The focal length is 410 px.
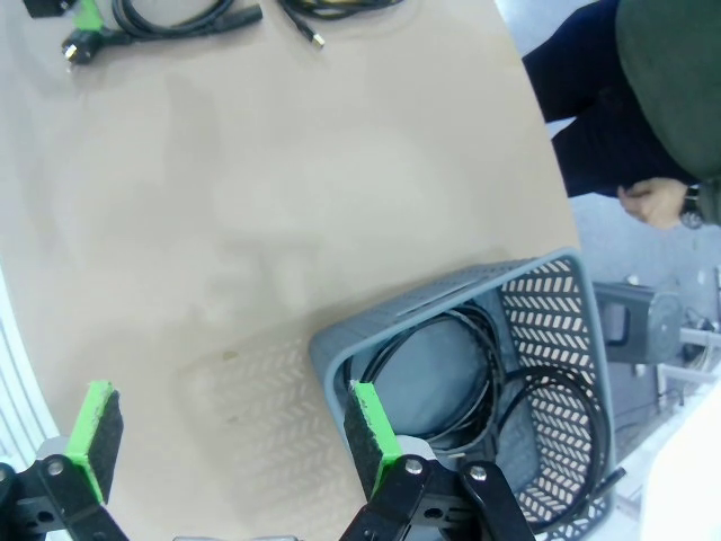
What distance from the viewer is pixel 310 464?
1.165 ft

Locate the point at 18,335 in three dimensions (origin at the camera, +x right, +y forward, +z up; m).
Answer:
(-0.330, 0.291, -0.055)

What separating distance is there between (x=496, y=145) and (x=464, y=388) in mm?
247

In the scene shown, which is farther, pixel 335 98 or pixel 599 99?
pixel 599 99

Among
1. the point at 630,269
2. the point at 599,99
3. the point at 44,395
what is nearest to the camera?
the point at 44,395

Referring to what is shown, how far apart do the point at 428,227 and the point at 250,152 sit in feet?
0.571

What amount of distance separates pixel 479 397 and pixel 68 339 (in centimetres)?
40.5

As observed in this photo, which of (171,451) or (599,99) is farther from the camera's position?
(599,99)

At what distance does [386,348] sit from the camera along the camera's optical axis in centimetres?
36.2

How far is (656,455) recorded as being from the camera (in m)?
0.552

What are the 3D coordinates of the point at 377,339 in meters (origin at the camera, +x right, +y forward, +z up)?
(0.010, 0.247, -0.038)

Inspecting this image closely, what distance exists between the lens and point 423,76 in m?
0.367

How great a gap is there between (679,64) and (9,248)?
30.16 inches

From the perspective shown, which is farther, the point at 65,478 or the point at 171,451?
the point at 171,451

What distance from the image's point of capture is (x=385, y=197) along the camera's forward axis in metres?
0.362

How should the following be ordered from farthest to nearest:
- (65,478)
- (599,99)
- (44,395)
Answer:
1. (599,99)
2. (44,395)
3. (65,478)

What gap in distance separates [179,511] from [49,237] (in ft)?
0.957

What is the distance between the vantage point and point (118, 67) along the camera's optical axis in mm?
307

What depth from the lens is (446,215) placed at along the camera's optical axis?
0.374 metres

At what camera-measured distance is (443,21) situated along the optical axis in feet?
1.213

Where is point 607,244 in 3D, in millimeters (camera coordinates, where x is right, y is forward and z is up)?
(808, 1164, 112)

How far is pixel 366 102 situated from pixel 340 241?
0.134m

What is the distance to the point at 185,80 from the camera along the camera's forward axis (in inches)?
12.67
